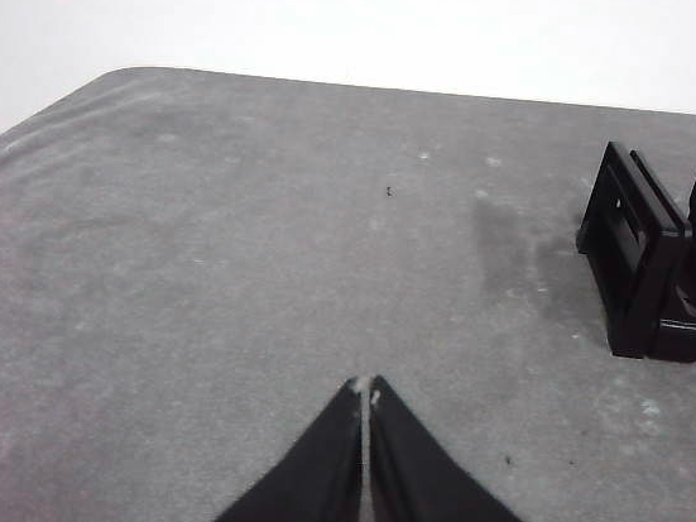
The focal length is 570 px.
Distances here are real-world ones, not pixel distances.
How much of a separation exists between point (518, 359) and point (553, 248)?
130 millimetres

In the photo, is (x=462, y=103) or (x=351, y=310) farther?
(x=462, y=103)

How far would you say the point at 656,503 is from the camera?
23.8cm

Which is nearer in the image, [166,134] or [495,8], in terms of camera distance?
[166,134]

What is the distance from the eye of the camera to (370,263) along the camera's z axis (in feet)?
1.247

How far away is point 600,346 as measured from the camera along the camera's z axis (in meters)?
0.320

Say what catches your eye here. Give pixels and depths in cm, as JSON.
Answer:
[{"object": "rack", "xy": [672, 269], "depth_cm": 28.2}]

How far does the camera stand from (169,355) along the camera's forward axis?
0.300m

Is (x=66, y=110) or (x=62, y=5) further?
(x=62, y=5)

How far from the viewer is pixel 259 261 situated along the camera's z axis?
37.7 centimetres

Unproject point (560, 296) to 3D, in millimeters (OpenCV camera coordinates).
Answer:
(134, 22, 358)

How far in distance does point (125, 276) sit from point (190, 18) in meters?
0.461

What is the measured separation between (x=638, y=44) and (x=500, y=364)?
52.5 cm

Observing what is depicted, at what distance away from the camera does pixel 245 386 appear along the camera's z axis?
284mm

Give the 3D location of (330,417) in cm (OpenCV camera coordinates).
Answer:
(-0.3, 2.8, 10.2)

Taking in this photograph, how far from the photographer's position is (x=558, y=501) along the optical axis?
0.778ft

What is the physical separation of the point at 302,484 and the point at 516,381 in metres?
0.234

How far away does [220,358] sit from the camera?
300mm
